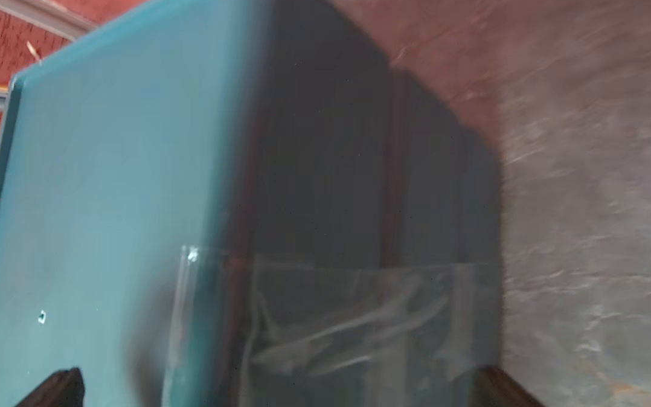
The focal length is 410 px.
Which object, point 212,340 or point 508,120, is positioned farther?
point 508,120

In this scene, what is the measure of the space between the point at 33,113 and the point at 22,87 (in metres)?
0.026

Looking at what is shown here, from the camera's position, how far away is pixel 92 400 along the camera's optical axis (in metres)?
0.116

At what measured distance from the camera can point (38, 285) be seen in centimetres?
14.6

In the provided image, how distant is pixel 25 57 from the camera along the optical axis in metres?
0.646

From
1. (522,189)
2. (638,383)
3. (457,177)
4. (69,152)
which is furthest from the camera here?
(522,189)

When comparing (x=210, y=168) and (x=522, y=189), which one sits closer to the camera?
(x=210, y=168)

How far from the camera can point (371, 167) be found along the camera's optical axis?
133 mm

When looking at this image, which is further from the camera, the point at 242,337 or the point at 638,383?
the point at 638,383

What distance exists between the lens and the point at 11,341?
0.502 ft

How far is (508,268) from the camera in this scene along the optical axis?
264 millimetres

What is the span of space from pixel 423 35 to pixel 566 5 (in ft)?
0.295

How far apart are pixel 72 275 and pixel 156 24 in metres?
0.084

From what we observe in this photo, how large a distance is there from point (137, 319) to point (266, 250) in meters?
0.044

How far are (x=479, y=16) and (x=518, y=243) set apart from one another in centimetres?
14.7

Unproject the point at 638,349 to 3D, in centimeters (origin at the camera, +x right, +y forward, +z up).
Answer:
(15.0, 23.0, -6.5)

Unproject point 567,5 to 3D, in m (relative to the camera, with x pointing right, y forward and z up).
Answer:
(0.147, 0.263, 0.115)

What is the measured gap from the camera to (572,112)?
0.836 feet

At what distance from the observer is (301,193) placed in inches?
4.07

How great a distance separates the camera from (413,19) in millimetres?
322

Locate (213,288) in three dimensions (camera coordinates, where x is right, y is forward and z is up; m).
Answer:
(-0.024, 0.085, -0.017)

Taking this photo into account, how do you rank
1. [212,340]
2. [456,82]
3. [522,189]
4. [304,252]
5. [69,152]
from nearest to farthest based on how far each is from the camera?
1. [212,340]
2. [304,252]
3. [69,152]
4. [522,189]
5. [456,82]

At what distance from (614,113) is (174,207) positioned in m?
0.248
